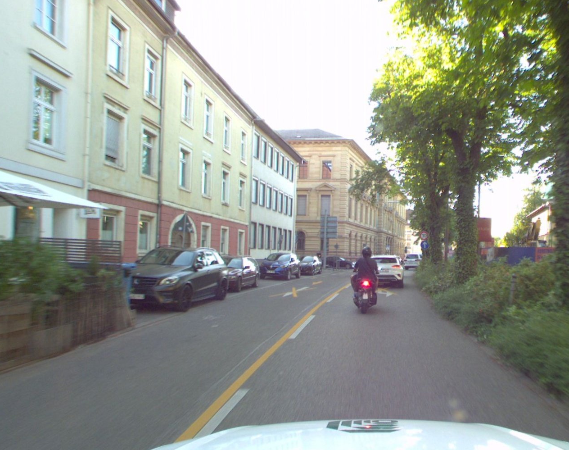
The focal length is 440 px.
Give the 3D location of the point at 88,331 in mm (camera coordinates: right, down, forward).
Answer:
(-3386, 1882, 8297)

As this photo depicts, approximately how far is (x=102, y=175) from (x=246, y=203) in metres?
16.1

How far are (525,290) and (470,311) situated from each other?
4.72 feet

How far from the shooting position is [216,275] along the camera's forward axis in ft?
46.8

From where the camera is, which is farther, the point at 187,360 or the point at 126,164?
the point at 126,164

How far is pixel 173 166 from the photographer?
22038 millimetres

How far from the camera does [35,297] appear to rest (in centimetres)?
714

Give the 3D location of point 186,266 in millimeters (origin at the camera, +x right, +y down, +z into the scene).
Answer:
(-2607, 1170, 12620)

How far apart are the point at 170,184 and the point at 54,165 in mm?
7147

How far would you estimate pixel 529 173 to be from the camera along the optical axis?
665cm

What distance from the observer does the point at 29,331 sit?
275 inches

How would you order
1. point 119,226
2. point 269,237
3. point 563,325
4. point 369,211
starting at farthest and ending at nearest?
1. point 369,211
2. point 269,237
3. point 119,226
4. point 563,325

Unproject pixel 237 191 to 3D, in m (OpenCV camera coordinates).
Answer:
(-3.00, -2.15, 30.87)

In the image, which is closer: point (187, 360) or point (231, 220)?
point (187, 360)

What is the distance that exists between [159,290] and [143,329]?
7.66 feet

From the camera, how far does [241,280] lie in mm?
18052

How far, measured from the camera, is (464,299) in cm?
912

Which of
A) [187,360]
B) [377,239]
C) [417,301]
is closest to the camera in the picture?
[187,360]

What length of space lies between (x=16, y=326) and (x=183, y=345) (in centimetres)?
230

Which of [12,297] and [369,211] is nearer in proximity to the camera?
[12,297]

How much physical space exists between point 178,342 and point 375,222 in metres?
70.7

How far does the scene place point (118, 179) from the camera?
17995 mm

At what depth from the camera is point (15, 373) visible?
6.15m
